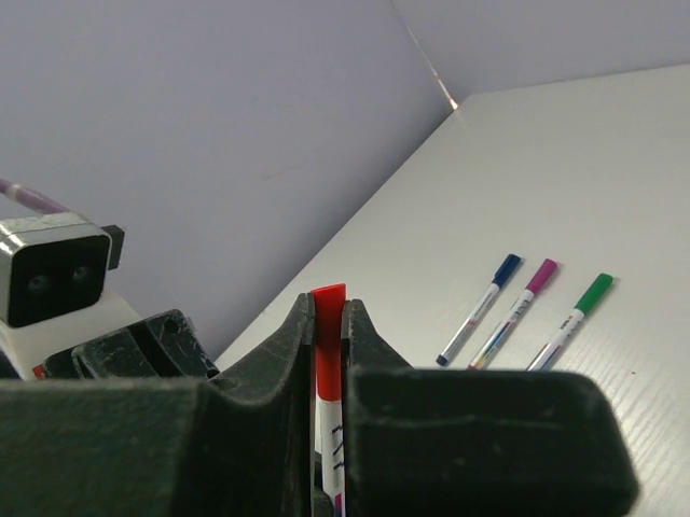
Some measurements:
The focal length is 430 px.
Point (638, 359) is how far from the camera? About 0.310 metres
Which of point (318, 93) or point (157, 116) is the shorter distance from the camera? Point (157, 116)
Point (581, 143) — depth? About 0.517 metres
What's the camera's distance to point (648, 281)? About 0.346 metres
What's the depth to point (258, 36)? About 0.662 metres
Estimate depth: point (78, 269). About 0.187 metres
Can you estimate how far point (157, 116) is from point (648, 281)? About 0.637 metres
